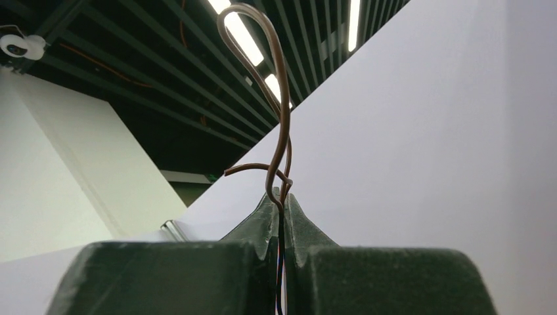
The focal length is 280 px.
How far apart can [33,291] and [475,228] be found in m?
1.16

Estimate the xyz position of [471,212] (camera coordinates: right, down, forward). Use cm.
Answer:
(44.6, 12.5, 66.7)

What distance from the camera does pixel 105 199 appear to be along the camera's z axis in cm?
101.4

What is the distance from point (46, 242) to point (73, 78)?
91.6 centimetres

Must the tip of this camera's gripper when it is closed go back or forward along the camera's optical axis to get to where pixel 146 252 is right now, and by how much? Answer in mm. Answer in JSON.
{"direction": "back", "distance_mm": 115}

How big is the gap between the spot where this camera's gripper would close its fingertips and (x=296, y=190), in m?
0.61

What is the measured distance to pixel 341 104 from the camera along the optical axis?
0.75 m

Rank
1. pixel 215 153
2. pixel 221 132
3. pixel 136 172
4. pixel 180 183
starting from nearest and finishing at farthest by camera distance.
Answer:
1. pixel 136 172
2. pixel 180 183
3. pixel 221 132
4. pixel 215 153

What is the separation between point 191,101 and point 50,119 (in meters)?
1.19

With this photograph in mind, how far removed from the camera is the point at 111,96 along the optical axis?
1.71 m

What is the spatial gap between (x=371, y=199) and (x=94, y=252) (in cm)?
73.0

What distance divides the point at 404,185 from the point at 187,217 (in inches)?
26.10

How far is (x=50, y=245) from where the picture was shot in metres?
0.96

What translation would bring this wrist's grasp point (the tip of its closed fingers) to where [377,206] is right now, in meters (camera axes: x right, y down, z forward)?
(0.236, 0.097, 0.562)

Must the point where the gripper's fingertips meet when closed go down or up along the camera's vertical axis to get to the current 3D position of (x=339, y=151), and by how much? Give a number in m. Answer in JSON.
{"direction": "up", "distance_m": 0.042}

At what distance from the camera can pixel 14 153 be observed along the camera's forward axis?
42.00 inches

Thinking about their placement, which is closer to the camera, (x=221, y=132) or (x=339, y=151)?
(x=339, y=151)

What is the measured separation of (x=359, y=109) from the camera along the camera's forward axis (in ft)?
2.44

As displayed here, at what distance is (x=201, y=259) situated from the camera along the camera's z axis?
0.03 metres

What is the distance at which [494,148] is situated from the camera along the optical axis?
670 mm

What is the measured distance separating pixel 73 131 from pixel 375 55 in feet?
4.00

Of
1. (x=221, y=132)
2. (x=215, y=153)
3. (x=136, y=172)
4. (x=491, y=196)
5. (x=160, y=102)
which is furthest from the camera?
(x=215, y=153)

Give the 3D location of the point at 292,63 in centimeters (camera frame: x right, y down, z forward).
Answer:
(8.9, -95.1, 277.3)

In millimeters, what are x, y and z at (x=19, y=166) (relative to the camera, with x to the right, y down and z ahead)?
(-992, 22, 1052)

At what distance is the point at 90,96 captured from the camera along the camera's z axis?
156.3 cm

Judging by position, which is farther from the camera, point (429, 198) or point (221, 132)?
point (221, 132)

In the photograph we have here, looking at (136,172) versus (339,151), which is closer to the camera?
(339,151)
